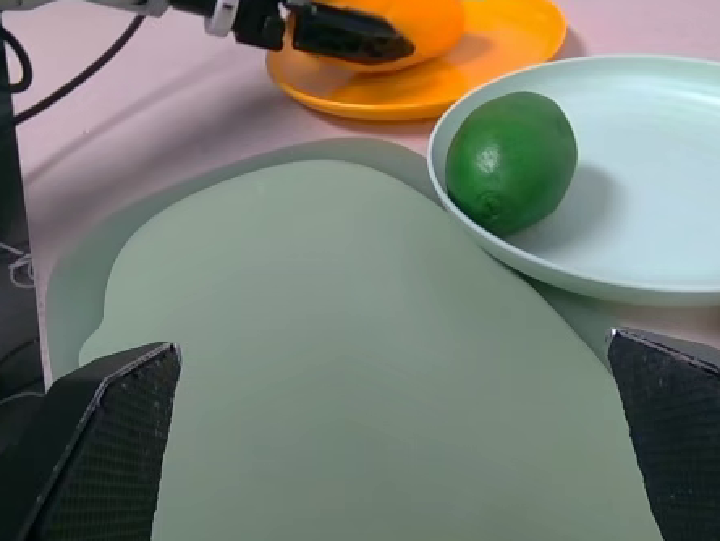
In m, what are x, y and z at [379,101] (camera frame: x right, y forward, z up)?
(0.012, 0.408, 0.105)

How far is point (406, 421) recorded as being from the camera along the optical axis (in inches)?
8.98

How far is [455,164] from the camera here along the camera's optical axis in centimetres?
28.7

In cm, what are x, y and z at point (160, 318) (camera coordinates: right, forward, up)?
(-9.0, 28.6, -2.2)

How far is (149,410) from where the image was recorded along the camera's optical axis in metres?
0.086

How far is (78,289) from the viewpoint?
1.021 ft

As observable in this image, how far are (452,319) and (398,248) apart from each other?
52mm

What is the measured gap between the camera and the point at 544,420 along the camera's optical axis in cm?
22.0

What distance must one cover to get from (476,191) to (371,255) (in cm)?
5.5

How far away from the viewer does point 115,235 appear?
340 millimetres

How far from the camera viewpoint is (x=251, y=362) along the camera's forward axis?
26.0 cm

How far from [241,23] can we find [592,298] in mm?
255

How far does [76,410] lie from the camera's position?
6.8 cm

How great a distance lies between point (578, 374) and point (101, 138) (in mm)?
344

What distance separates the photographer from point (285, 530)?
201 mm

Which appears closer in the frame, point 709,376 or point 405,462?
point 709,376

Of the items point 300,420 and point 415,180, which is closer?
point 300,420

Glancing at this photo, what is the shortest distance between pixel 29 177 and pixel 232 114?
137 millimetres

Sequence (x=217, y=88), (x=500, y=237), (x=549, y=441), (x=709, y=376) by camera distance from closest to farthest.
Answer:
(x=709, y=376), (x=549, y=441), (x=500, y=237), (x=217, y=88)

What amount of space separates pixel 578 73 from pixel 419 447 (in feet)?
0.831

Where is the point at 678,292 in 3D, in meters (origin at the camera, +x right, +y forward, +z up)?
(0.113, 0.230, -0.008)

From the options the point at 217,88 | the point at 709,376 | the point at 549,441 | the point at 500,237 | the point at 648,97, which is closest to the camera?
the point at 709,376

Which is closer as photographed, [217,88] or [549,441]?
[549,441]
